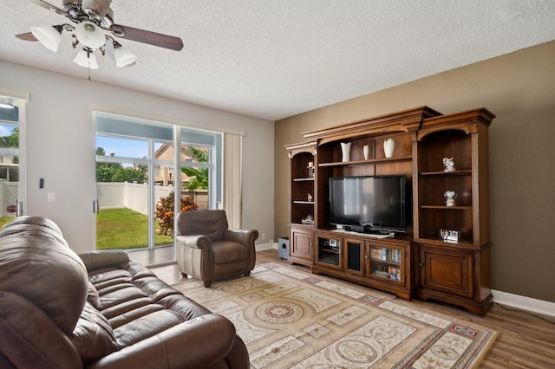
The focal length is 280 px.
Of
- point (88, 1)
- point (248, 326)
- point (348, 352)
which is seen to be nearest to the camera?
point (88, 1)

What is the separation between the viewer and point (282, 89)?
4.23 metres

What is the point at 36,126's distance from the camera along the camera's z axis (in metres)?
3.55

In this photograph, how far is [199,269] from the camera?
3553 mm

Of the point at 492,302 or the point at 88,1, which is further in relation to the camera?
the point at 492,302

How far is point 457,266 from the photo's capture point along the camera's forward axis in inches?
116

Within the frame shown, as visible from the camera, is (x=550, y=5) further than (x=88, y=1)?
Yes

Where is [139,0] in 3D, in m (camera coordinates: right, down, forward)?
(-1.11, -1.48, 2.26)

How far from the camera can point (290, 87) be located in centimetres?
413

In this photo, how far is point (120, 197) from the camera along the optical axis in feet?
15.7

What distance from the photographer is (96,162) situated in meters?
4.14

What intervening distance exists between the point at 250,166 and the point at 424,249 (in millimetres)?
3547

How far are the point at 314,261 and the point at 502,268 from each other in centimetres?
224

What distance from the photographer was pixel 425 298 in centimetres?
315

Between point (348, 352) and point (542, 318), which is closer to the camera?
point (348, 352)

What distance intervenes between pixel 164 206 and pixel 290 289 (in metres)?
2.98

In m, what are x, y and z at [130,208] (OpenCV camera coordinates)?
(-2.63, 0.43, 5.02)

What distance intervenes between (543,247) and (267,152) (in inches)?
178

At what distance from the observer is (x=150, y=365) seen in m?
1.10

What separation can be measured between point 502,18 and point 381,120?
1431 millimetres

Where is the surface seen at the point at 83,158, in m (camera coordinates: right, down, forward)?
(-2.70, -0.36, 3.90)

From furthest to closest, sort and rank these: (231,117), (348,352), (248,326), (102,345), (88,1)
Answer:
(231,117) > (248,326) > (348,352) > (88,1) > (102,345)

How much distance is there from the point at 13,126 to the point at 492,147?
5742 mm
